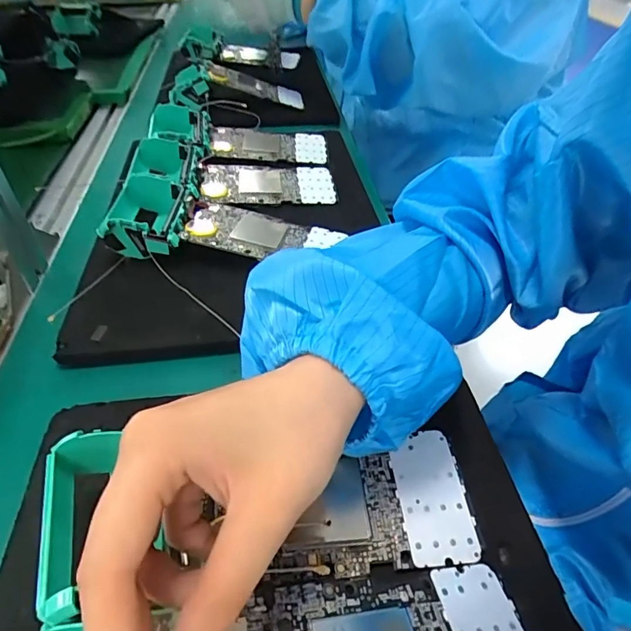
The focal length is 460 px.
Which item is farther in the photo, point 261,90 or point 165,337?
point 261,90

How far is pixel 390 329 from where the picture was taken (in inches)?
6.95

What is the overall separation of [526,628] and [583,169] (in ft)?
0.721

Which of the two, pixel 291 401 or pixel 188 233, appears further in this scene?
pixel 188 233

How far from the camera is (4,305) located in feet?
1.084

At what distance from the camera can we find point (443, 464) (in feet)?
0.790

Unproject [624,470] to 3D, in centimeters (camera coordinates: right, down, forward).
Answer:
(15.2, 7.6, 22.5)

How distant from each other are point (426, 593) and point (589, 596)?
0.516 feet

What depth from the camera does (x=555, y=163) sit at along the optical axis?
0.764 feet

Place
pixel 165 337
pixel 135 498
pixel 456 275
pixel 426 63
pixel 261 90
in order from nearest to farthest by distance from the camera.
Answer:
1. pixel 135 498
2. pixel 456 275
3. pixel 165 337
4. pixel 426 63
5. pixel 261 90

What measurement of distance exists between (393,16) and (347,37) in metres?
0.057

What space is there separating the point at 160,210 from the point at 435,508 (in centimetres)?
33.0

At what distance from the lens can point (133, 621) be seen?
12.7 cm

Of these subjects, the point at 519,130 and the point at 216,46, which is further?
the point at 216,46

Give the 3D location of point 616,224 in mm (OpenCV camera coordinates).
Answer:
(176, -53, 268)

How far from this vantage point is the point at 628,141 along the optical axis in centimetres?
21.7

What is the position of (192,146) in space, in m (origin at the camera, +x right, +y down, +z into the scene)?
(-0.119, -0.162, 0.440)

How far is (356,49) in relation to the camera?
53.3 cm

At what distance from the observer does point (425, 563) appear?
20.6 cm

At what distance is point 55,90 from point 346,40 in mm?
372

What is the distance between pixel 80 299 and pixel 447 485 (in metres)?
0.275

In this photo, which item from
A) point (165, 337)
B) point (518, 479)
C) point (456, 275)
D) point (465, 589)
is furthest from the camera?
point (518, 479)

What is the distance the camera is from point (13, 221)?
33.4cm
